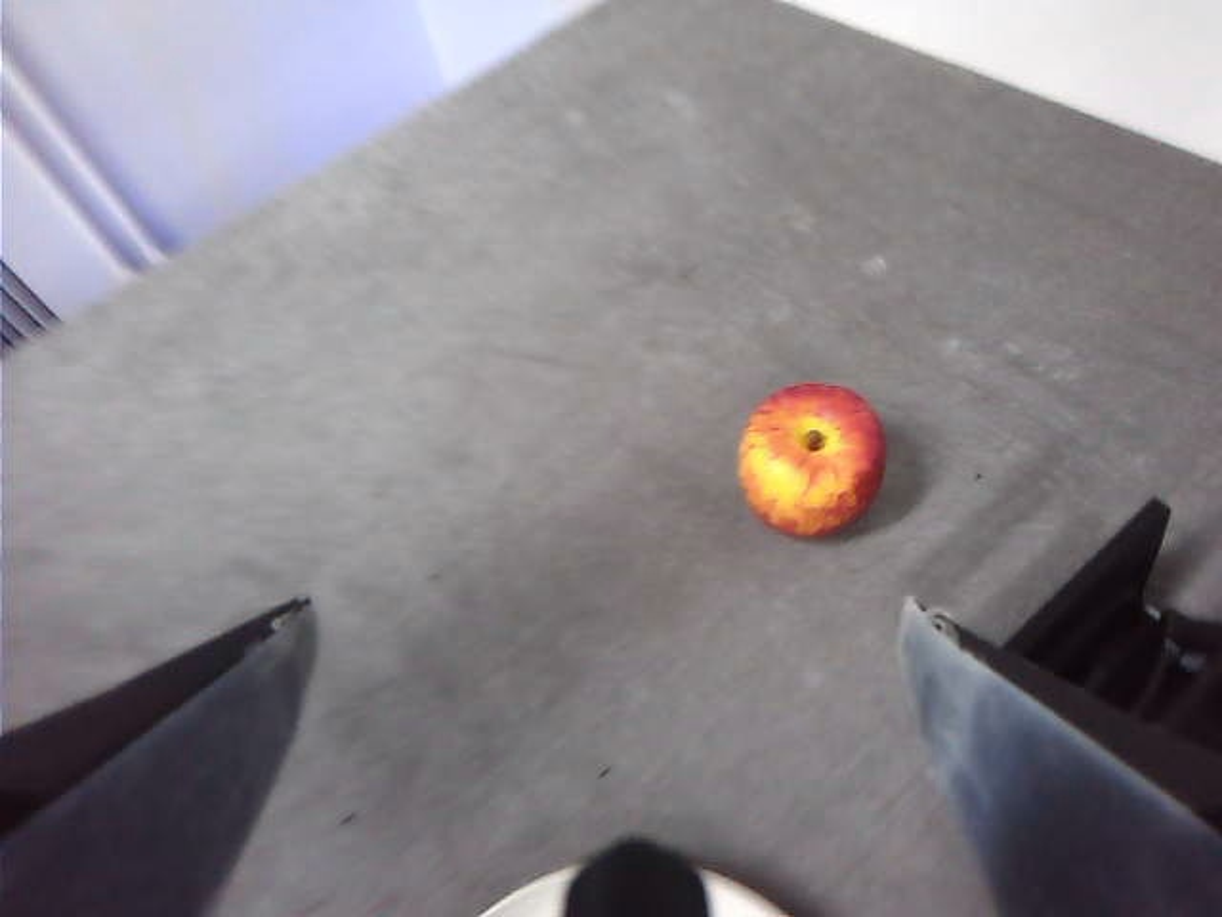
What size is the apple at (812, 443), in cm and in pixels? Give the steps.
Actual size ≈ 7.3 cm
Opposite edges: (812, 383), (812, 535)
Size in pixels = 535 − 383 = 152 px
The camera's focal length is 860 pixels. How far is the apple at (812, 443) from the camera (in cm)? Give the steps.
Depth = focal length × actual size / size in pixels = 860 × 7.3 / 152 = 41.3 cm
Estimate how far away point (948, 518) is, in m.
0.425
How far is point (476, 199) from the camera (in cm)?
64.6
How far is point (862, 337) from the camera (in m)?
0.500
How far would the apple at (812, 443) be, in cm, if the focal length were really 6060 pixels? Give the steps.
Depth = focal length × actual size / size in pixels = 6060 × 7.3 / 152 = 291.0 cm
